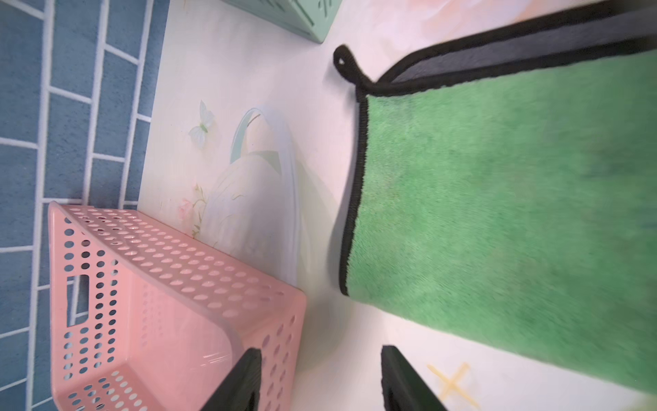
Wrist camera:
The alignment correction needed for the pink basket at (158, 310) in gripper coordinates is 22cm to the left and 16cm down.
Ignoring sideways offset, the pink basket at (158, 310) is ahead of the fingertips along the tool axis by 16cm.
